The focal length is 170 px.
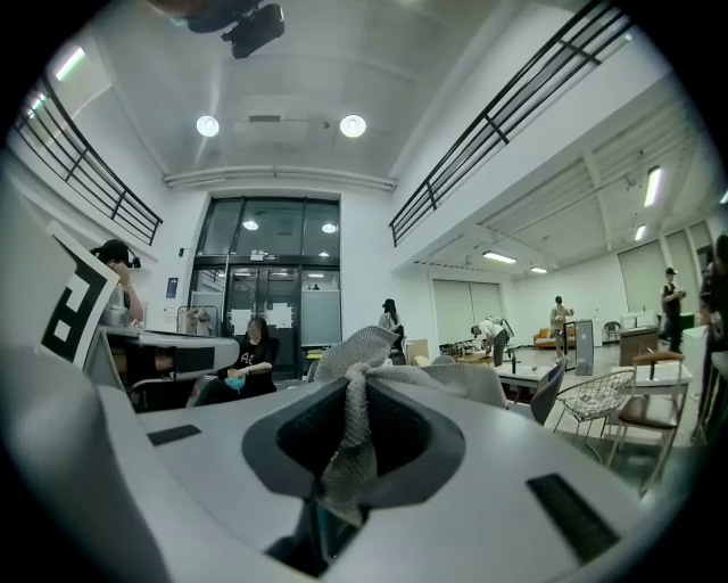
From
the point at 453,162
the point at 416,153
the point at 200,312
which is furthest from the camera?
the point at 416,153

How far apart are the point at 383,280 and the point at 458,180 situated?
245.6 cm

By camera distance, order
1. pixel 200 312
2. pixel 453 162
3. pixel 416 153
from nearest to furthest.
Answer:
1. pixel 453 162
2. pixel 200 312
3. pixel 416 153

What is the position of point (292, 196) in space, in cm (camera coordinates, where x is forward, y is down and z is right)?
(390.1, -252.0, -173.5)

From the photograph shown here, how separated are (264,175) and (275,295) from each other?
2.91 metres

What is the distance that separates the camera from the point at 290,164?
3.39 m

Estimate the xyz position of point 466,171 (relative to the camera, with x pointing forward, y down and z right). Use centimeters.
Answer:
(188.2, -173.6, 150.7)

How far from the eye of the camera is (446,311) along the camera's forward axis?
4316 mm

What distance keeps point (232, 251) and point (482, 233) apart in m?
4.99

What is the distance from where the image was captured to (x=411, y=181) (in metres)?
3.38

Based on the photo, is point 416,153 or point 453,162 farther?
point 416,153

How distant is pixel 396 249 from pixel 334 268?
1451 mm

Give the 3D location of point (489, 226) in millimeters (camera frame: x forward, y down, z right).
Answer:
(2375, -1150, 2183)

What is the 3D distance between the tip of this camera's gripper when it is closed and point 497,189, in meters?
2.31

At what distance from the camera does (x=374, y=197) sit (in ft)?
13.99

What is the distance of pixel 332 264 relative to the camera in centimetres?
386.0

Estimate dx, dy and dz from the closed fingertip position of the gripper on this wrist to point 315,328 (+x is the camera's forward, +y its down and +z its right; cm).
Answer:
(348.7, 68.8, -95.5)

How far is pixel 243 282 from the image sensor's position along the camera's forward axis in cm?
327.8

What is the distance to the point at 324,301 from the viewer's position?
3749 mm

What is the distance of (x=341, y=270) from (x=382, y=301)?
44.36 inches

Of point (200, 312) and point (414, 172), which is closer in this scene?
point (200, 312)

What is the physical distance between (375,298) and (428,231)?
5.811 ft

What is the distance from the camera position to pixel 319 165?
139.26 inches

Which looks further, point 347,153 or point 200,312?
point 347,153

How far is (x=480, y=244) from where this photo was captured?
3017 mm

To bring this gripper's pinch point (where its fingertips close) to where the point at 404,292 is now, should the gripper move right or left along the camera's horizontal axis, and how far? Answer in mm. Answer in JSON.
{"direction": "right", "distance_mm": 1041}

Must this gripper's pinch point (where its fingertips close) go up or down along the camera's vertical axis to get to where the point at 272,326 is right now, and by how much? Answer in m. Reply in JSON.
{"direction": "down", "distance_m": 0.613}
